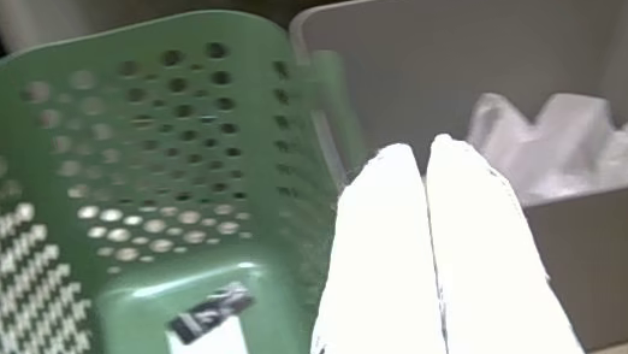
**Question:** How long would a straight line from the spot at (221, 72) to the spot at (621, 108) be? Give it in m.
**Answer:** About 0.418 m.

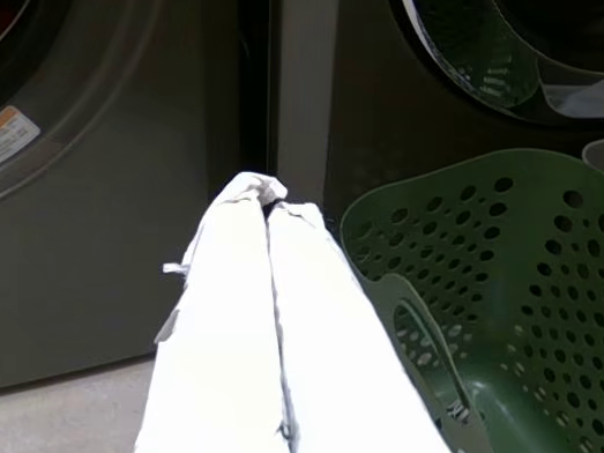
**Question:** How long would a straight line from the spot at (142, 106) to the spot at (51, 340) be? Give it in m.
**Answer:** About 0.316 m.

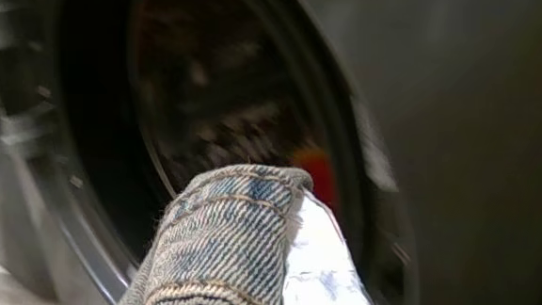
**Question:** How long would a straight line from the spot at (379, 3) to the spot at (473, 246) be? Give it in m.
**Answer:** About 0.139 m.

